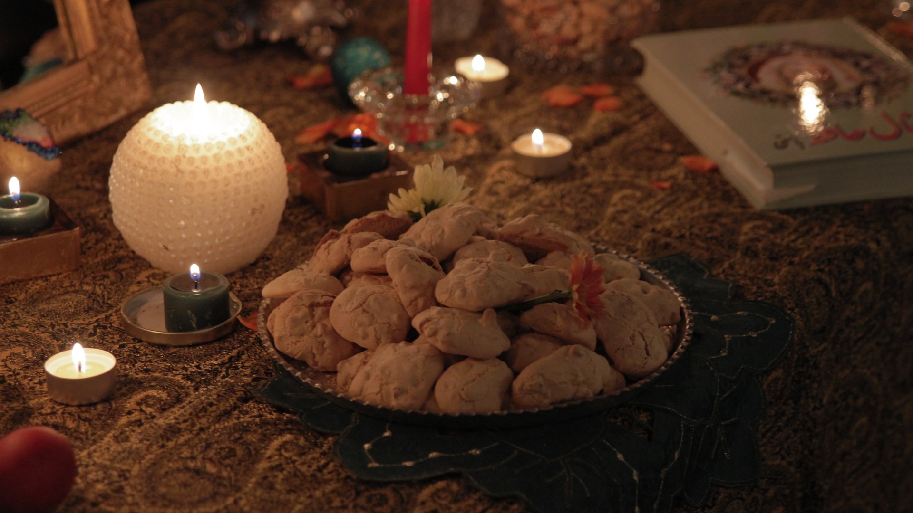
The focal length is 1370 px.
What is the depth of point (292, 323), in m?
0.710
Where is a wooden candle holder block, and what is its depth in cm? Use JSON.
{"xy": [350, 187], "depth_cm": 89.6}
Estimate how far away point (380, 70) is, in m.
1.065
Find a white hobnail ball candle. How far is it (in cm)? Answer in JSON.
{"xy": [198, 187], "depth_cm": 78.3}
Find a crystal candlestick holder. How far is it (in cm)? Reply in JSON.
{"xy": [414, 108], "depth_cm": 101.4}
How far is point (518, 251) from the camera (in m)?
0.738
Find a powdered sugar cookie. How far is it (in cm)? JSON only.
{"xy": [370, 316], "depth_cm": 69.1}
